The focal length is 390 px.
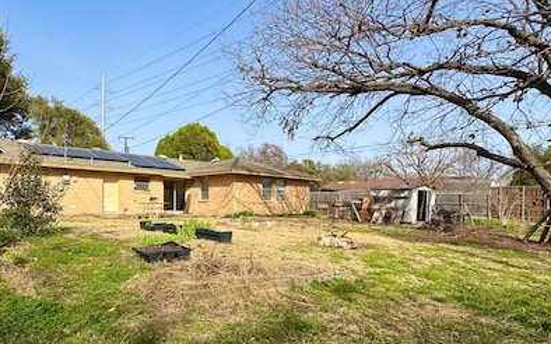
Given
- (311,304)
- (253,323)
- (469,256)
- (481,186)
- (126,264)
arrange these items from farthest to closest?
(481,186) > (469,256) > (126,264) > (311,304) > (253,323)

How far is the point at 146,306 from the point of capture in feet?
13.8

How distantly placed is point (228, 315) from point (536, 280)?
5.29 m

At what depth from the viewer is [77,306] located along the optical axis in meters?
4.07

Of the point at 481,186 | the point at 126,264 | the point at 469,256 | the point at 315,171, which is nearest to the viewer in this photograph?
the point at 126,264

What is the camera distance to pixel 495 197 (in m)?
20.4

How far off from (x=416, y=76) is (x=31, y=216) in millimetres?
10313

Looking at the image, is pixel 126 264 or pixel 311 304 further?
pixel 126 264

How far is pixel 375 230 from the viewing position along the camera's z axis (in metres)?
14.4

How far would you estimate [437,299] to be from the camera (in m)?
5.24

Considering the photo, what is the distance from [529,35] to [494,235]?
1143cm

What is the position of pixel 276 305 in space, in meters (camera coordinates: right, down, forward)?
(-0.02, 1.52, 4.50)

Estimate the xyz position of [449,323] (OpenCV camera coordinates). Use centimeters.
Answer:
(177, 156, 432)

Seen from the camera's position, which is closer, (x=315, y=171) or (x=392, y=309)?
(x=392, y=309)

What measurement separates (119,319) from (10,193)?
694cm

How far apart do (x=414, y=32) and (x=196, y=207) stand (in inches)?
699

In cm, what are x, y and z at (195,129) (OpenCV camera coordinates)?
(-694, -363, 3193)

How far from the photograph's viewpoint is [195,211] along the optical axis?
2186 centimetres

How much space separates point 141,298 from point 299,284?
6.96ft

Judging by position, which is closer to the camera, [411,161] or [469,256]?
[469,256]

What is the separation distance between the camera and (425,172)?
21.9 metres

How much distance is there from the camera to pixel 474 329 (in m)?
4.20

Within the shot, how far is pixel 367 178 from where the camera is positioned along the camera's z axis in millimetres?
41173
